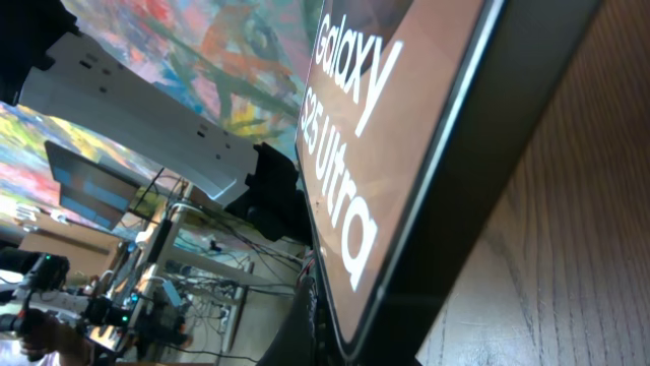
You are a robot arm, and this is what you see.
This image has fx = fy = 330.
1. Judging from the image, how far is the spot at (241, 338) from the spot at (117, 125)? Measure in centimetres.
215.1
2. what depth is the spot at (547, 147) at
Measure in centimetres.
27.5
3. What's the depth of the spot at (284, 159) in this frame? Measure in centimetres.
38.8
4. Say the depth of the spot at (241, 338). Measure in centimetres.
212.0
5. What's farther from the viewpoint: the spot at (612, 225) or the spot at (117, 125)?
spot at (117, 125)
6. I'd like to know the distance between the spot at (612, 225) and the spot at (229, 113). Measure in centimetres.
114.4
7. Find the depth of the spot at (229, 113). Measure in centimetres.
119.3
8. Camera distance of the spot at (194, 175)? Measure in centimetres.
32.4
